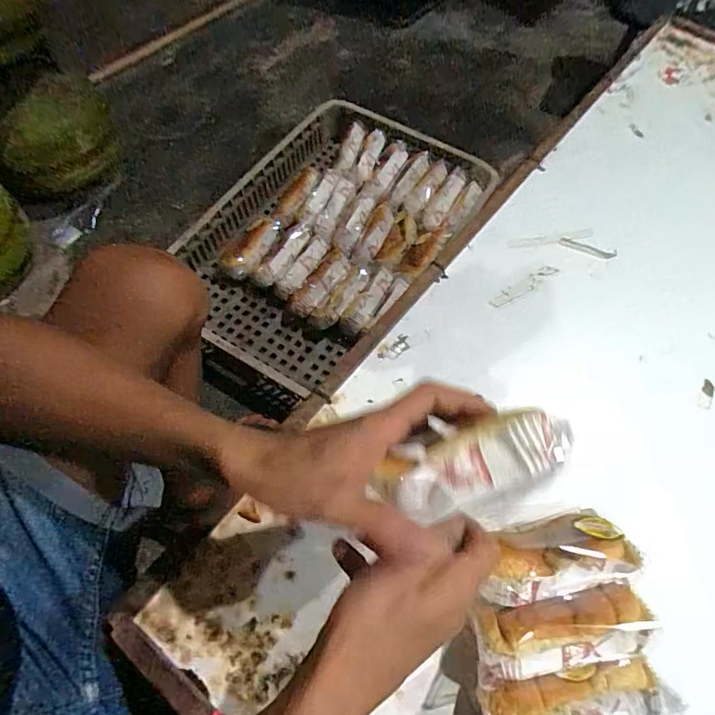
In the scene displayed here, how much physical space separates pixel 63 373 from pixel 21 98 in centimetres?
77.4

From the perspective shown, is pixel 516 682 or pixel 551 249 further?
pixel 551 249

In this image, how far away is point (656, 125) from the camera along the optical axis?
2.266 feet

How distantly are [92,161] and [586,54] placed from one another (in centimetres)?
113.6

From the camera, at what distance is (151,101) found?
46.50 inches

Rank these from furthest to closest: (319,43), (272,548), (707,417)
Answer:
1. (319,43)
2. (707,417)
3. (272,548)

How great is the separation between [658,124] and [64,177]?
1.026m

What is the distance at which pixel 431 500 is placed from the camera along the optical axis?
10.23 inches

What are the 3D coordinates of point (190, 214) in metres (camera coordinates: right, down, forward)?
(-0.350, -0.300, 0.979)

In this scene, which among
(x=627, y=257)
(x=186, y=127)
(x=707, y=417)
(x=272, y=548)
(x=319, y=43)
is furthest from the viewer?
(x=186, y=127)

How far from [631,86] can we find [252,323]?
73.3 cm

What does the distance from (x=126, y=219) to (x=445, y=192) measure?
2.132 ft

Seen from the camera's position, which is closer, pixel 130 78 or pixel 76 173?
pixel 76 173

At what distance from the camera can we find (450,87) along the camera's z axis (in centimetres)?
94.9

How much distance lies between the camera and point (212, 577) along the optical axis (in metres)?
0.415

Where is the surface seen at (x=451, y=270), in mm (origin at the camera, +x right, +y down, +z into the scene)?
(116, -107, 566)

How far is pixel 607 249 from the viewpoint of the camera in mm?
572

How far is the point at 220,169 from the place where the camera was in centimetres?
122.9

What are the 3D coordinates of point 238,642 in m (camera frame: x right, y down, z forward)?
(-0.101, 0.242, 0.388)

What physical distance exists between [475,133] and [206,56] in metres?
0.671

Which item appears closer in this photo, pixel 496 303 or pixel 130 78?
pixel 496 303

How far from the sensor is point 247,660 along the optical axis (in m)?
0.381

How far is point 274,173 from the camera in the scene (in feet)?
3.263
